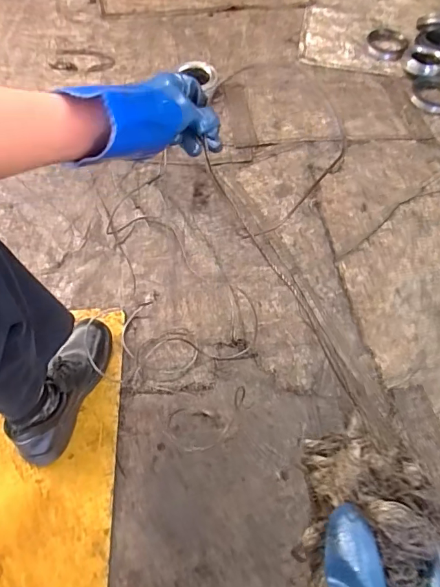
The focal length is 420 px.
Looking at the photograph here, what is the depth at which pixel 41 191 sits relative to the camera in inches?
42.59

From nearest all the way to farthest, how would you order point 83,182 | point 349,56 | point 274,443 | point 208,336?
point 274,443
point 208,336
point 83,182
point 349,56

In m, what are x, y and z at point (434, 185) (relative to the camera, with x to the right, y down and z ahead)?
(0.603, -0.306, 1.116)

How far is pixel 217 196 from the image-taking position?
3.604ft

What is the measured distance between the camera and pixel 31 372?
2.104 ft

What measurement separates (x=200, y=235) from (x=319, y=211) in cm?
32.2

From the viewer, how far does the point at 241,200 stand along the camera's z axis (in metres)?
1.091

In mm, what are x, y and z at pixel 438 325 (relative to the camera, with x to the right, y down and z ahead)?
(493, 68, 924)

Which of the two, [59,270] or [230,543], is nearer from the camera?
[230,543]

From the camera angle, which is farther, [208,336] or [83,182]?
[83,182]

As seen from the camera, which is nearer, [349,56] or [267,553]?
[267,553]

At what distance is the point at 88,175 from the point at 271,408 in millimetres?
747

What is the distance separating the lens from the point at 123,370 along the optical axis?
2.843ft

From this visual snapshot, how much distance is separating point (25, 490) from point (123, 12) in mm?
1583

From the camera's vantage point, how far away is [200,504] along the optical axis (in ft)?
2.510

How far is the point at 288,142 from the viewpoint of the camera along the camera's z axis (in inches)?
46.17

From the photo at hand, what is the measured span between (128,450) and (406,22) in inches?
71.15

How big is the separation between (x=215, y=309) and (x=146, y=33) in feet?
3.419

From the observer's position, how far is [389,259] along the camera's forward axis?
40.20 inches

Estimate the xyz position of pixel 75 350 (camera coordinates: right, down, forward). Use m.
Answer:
(-0.273, 0.104, 0.822)

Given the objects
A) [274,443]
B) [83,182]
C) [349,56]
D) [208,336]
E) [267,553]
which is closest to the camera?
[267,553]

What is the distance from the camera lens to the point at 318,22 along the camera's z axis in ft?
4.734

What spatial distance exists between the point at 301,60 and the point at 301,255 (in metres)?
0.793
